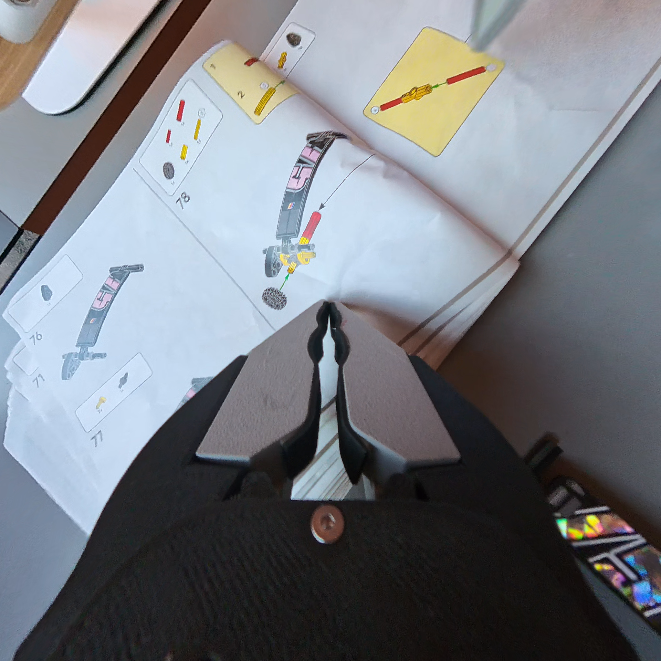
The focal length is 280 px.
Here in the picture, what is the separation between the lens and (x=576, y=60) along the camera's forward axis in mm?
141

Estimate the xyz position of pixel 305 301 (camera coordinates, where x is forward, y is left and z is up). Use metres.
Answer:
(0.144, 0.013, 0.015)

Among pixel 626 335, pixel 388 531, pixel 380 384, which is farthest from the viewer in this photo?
pixel 626 335

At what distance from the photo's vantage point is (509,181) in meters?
0.142

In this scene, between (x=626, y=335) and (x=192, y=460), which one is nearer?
(x=192, y=460)

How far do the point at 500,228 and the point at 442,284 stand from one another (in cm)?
5.0

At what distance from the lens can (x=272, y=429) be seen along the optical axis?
0.233 feet

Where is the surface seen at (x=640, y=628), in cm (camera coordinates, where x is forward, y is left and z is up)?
(12.1, -13.5, -13.0)

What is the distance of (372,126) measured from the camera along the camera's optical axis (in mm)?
155

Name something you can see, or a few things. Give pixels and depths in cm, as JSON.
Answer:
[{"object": "open instruction booklet", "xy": [393, 221], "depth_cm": 13.4}, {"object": "grey table", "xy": [590, 286], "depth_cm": 13.5}]

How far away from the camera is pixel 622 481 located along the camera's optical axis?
0.127 metres

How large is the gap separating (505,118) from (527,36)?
0.151ft

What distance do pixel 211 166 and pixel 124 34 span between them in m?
0.138

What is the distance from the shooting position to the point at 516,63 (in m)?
0.146

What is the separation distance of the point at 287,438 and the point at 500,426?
118mm

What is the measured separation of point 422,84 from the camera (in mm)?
152

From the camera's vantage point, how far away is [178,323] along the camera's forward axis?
159mm

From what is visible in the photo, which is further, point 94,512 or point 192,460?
point 94,512
